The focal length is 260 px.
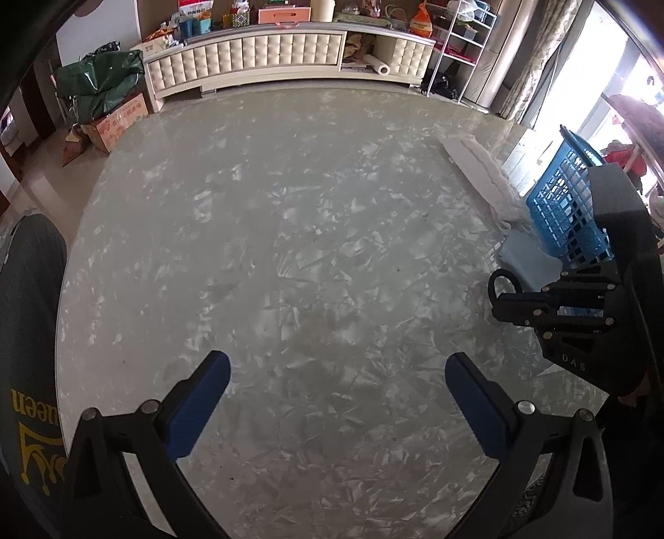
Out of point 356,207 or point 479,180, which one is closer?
point 356,207

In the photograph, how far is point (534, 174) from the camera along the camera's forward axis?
0.31 m

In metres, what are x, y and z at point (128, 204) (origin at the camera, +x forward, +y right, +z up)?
(0.186, -0.209, 0.074)

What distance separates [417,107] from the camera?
1.068ft

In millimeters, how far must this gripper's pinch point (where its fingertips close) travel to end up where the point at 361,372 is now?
39

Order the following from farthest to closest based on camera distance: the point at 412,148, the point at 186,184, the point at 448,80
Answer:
the point at 448,80, the point at 412,148, the point at 186,184

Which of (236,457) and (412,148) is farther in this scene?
(412,148)

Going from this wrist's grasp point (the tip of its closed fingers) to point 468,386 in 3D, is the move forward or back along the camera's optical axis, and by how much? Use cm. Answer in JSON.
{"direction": "back", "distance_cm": 5.1}

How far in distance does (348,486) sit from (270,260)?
165 millimetres

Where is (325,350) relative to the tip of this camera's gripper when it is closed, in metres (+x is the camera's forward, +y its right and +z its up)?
(0.027, -0.006, -0.012)

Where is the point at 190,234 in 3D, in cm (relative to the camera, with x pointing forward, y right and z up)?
(18.1, -11.8, 3.5)

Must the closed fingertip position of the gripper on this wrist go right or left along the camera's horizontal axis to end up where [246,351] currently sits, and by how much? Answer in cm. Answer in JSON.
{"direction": "left", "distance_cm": 5.6}

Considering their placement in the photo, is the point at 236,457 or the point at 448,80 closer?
the point at 236,457

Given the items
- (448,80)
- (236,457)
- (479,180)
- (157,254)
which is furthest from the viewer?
(448,80)

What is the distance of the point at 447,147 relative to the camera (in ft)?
0.88

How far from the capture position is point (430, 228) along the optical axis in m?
0.21

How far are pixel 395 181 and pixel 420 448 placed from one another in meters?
0.23

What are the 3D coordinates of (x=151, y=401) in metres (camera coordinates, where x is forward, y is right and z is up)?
(0.062, -0.062, -0.042)

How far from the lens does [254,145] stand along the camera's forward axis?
9.21 inches

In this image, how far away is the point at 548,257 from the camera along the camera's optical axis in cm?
22.0

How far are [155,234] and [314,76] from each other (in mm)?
1408

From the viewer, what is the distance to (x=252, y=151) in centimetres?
23.0

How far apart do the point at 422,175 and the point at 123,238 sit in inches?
11.93

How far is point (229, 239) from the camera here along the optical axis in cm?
18.3

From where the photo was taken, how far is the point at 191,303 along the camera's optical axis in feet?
0.52

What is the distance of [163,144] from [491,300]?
1.289ft

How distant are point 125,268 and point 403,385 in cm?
23.4
